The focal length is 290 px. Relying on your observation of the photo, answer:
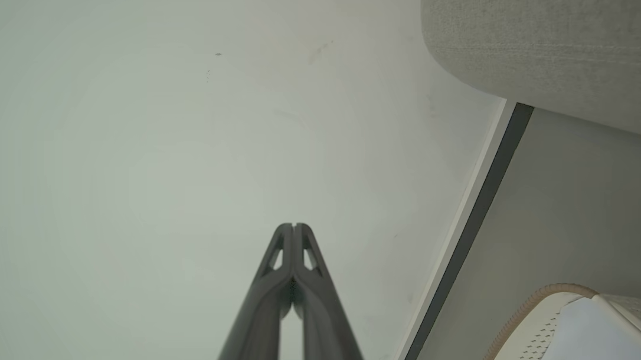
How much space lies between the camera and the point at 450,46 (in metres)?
0.332

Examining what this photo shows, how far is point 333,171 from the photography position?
595mm

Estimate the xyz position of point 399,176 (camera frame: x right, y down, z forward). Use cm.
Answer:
(16.0, -0.6, 62.2)

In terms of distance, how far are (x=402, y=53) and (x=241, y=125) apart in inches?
12.22

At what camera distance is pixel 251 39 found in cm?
48.8

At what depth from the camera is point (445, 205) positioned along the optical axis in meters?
0.668

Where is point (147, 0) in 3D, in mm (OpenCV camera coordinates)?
(-269, -278, 444)

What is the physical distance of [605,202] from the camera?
0.455m

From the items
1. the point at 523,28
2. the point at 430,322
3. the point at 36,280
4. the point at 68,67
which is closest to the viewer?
the point at 523,28

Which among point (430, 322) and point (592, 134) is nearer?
point (592, 134)

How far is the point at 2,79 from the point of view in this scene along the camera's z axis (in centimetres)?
43.6

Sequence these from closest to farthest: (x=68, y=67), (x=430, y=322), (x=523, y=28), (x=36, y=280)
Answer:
1. (x=523, y=28)
2. (x=68, y=67)
3. (x=36, y=280)
4. (x=430, y=322)

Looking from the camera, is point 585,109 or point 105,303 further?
point 105,303

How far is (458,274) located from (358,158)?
43.3cm

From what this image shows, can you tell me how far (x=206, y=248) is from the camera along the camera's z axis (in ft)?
2.037

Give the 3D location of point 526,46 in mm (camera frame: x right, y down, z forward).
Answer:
(152, -99, 232)

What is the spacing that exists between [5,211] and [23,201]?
0.052 metres

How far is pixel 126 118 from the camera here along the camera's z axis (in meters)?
0.498

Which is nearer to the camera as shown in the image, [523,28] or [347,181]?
[523,28]

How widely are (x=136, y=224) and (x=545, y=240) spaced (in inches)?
31.85

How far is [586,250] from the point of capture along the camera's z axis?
1.536ft

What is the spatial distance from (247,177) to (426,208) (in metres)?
0.401

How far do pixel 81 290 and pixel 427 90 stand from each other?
2.904ft
